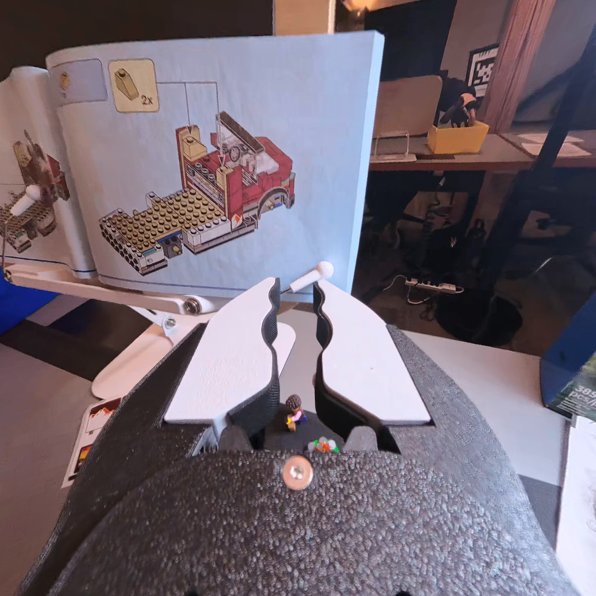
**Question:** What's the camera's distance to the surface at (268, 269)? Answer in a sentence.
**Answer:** The surface at (268, 269) has a depth from the camera of 0.15 m.

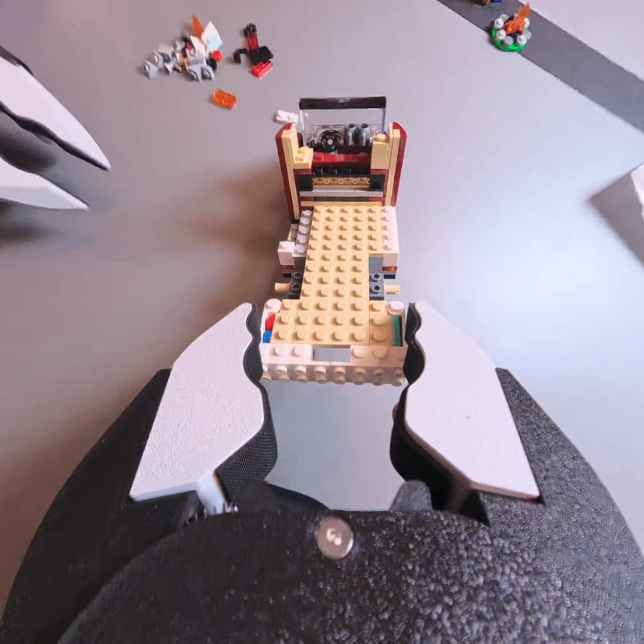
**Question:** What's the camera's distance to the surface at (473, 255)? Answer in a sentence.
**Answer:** The surface at (473, 255) has a depth from the camera of 0.23 m.

